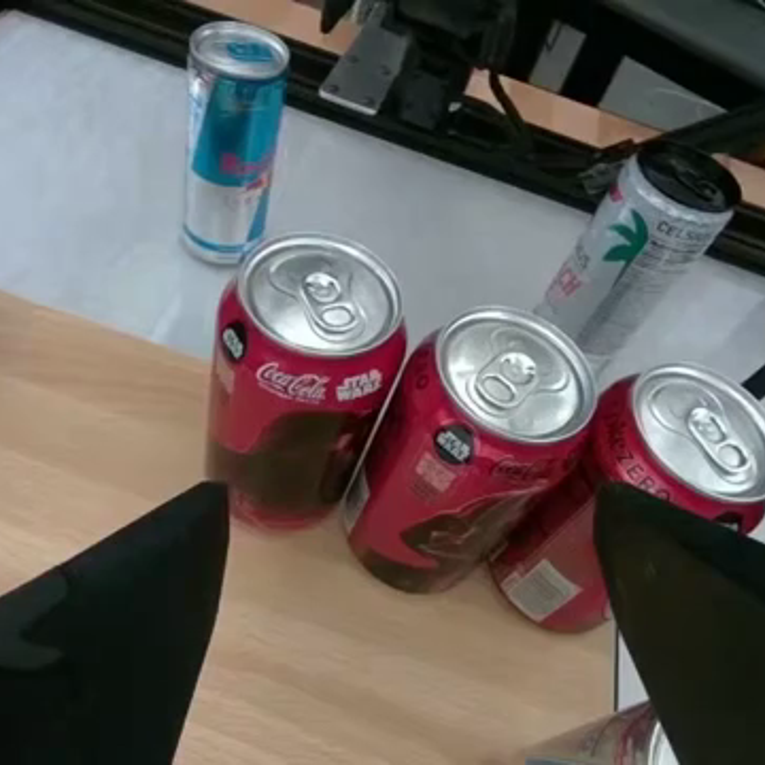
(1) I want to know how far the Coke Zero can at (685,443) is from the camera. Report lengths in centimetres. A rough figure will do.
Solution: It's about 22 centimetres away.
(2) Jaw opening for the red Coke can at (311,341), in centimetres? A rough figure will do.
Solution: roughly 6 centimetres
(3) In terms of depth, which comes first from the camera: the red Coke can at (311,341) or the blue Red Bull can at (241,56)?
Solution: I'd say the red Coke can.
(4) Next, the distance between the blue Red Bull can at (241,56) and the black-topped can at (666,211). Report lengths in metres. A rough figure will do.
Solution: The distance is about 0.23 metres.
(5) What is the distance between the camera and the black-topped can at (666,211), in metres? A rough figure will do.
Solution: The black-topped can at (666,211) sits about 0.33 metres away.
